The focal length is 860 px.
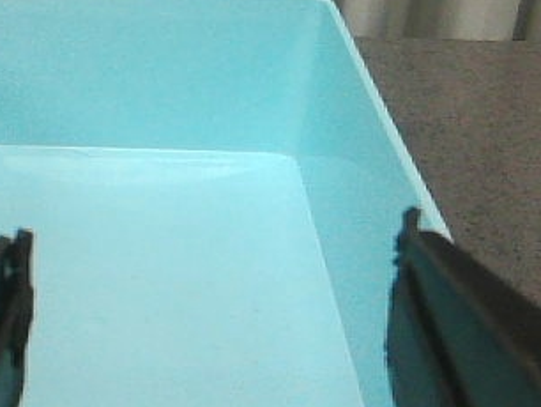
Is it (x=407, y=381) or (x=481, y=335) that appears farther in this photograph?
(x=407, y=381)

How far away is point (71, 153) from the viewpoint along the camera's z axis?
498 millimetres

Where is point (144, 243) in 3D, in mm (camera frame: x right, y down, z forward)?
(-63, 20, 438)

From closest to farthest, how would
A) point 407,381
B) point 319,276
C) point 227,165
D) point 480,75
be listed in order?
point 407,381 < point 319,276 < point 227,165 < point 480,75

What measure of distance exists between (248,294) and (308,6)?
161mm

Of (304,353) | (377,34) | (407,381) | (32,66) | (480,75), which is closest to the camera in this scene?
(407,381)

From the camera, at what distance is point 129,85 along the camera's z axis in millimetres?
484

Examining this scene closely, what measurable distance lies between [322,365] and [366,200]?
0.07m

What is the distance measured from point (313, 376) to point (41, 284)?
13.1 centimetres

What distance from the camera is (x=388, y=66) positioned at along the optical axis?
64.0cm

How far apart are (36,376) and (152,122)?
0.599ft

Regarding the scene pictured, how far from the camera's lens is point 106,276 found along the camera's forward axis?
0.41 meters

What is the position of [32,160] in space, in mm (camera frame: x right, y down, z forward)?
(-136, -24, 489)

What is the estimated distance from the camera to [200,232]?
451 mm

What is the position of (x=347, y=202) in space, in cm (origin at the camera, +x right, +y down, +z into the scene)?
(3.5, -0.1, 40.4)

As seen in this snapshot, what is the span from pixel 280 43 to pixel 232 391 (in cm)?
20.1

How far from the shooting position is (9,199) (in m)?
0.46

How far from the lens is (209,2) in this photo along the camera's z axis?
461 millimetres

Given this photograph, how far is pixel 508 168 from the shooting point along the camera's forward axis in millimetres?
538

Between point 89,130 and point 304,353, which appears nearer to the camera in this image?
point 304,353

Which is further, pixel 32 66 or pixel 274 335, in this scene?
pixel 32 66

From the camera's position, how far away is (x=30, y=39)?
461 mm

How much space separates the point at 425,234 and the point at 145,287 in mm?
311
